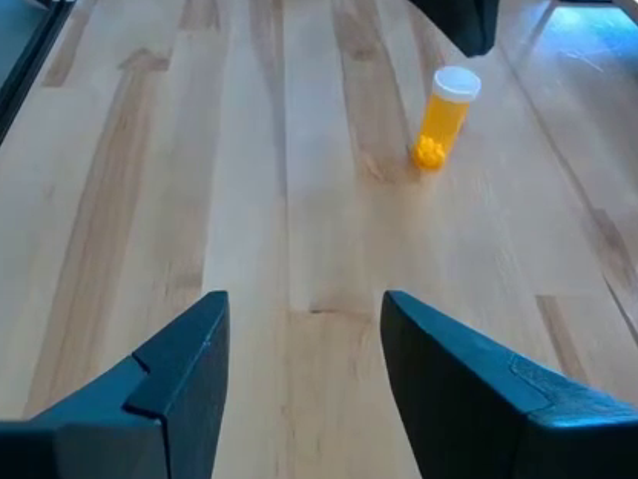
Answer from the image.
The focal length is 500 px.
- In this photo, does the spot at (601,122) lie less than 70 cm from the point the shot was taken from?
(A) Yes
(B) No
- (A) Yes
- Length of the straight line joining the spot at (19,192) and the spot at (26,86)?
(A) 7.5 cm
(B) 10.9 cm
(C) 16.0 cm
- (B) 10.9 cm
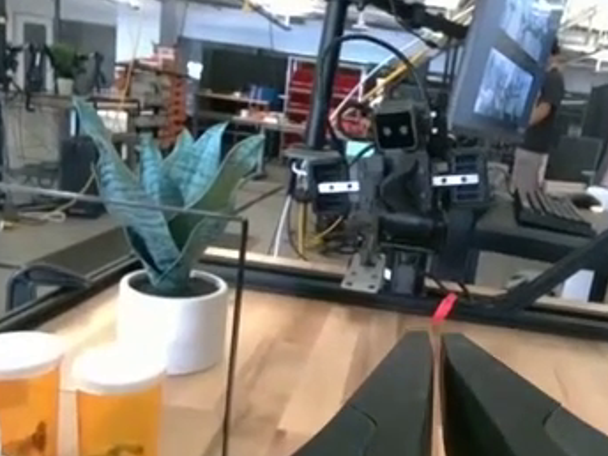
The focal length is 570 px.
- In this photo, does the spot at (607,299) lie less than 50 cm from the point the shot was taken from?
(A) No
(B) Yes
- (A) No
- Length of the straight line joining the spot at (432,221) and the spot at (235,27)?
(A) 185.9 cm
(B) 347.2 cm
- (B) 347.2 cm
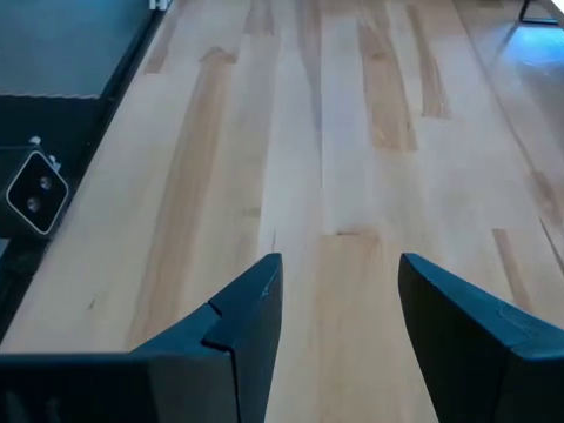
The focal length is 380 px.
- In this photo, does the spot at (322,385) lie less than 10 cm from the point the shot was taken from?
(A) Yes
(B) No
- (B) No
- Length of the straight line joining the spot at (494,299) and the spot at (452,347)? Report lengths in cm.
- 1.3 cm
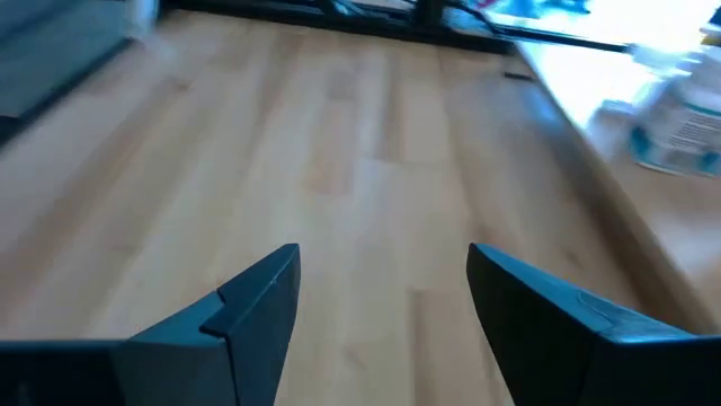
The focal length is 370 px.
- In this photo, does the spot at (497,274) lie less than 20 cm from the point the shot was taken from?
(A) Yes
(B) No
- (A) Yes
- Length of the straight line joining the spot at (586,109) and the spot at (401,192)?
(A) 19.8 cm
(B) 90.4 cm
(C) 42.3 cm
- (A) 19.8 cm
